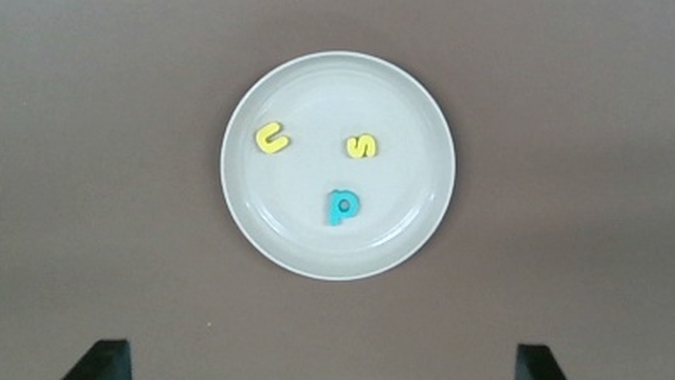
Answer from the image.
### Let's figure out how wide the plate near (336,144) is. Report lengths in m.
The plate near (336,144) is roughly 0.197 meters across.

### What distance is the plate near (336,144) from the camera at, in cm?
The plate near (336,144) has a depth from the camera of 56.7 centimeters.

